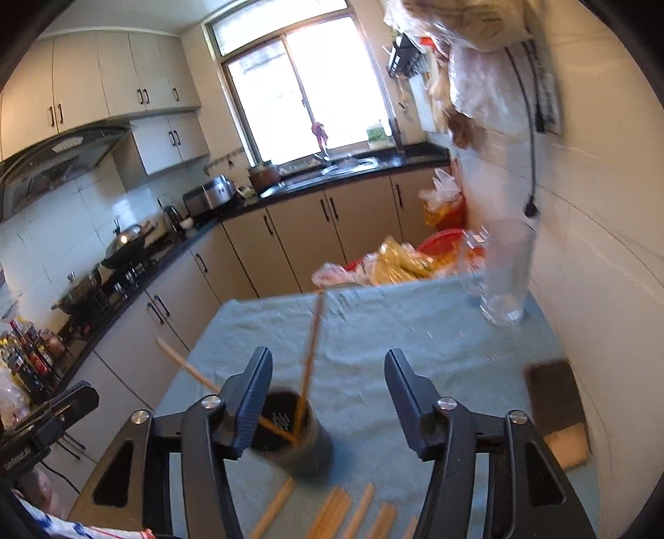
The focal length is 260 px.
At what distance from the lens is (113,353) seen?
2.399ft

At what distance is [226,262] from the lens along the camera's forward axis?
61.81 inches

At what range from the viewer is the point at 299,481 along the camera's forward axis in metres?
0.238

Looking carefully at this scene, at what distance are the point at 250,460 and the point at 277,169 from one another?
72.99 inches

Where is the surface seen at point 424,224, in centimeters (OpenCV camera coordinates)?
(54.4, -34.8, 132.5)

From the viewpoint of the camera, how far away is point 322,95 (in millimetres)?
1497

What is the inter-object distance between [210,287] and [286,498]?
4.468 feet

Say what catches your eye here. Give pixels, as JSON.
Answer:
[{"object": "clear bottle", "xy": [504, 273]}]

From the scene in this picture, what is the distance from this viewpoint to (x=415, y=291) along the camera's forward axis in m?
0.469

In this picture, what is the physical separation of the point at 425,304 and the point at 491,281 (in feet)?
0.430

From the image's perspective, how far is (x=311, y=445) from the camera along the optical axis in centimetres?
20.9

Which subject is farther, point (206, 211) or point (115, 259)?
point (206, 211)

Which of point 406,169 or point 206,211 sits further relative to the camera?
point 206,211

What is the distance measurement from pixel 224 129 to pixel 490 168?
191.3 cm

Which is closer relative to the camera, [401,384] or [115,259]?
[401,384]

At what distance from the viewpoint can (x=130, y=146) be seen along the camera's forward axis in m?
1.058

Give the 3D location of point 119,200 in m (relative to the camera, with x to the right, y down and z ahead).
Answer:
(-1.410, -0.582, 1.224)

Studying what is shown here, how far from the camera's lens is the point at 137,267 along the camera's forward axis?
1110 mm
